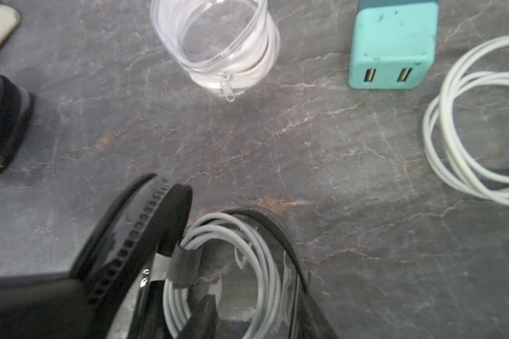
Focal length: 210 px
What's the left-right, up-down, front-back correction to get the jaws on the green plug adapter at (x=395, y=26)? Reply in plain English.
Answer: I'd say 0.076 m to the right, 0.109 m up and 0.081 m forward.
